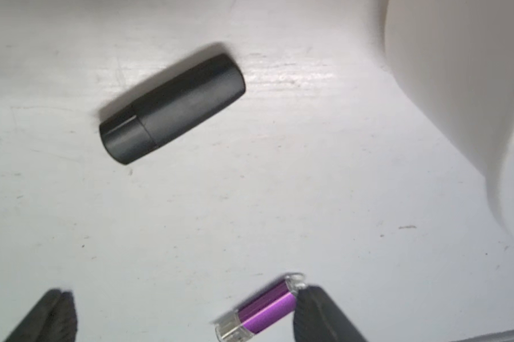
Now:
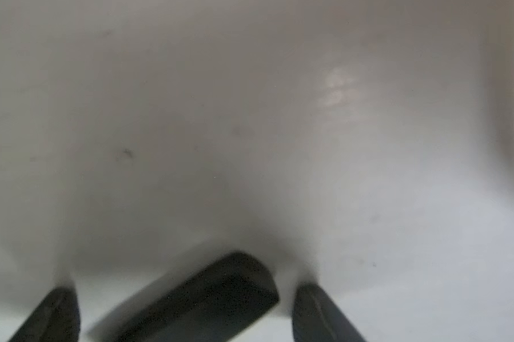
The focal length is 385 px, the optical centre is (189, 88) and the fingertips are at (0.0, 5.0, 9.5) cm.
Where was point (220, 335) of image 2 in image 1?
[204, 112]
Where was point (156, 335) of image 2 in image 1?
[162, 103]
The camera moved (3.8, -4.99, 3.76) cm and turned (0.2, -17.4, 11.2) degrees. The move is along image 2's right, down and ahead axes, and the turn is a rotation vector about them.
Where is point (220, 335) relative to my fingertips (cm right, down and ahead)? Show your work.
Same point in image 1: (204, 112)
Lens distortion: small
With the camera's turn undone = (204, 112) rotated by (-0.2, 17.4, -11.2) degrees = (331, 99)
Disparity in y = 99 - 335 = -236 px
Pixels from centre = 99 - 88 = 11 px
Depth = (focal length * move down - pixels from centre * move ahead) / disparity = (385 * (-4.99) - 11 * 3.76) / (-236) = (-1921.15 - 41.36) / (-236) = -1962.51 / (-236) = 8.3 cm
Right of the camera ~ 0.7 cm
Down from the camera ~ 5.0 cm
Offset = (right, down, depth) - fingertips = (0.7, 5.0, 8.3) - (0.0, 5.0, 9.5) = (0.7, 0.0, -1.2) cm
Would closing now pinch that exact spot? yes
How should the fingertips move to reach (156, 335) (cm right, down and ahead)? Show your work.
Same point in image 1: (162, 103)
Lens distortion: small
With the camera's turn undone = (162, 103) rotated by (-0.2, 17.4, -11.2) degrees = (284, 98)
Disparity in y = 98 - 335 = -237 px
Pixels from centre = 98 - 88 = 10 px
Depth = (focal length * move down - pixels from centre * move ahead) / disparity = (385 * (-4.99) - 10 * 3.76) / (-237) = (-1921.15 - 37.6) / (-237) = -1958.75 / (-237) = 8.3 cm
Right of the camera ~ -0.7 cm
Down from the camera ~ 5.0 cm
Offset = (right, down, depth) - fingertips = (-0.7, 5.0, 8.3) - (0.0, 5.0, 9.5) = (-0.7, 0.0, -1.2) cm
Would closing now pinch that exact spot? yes
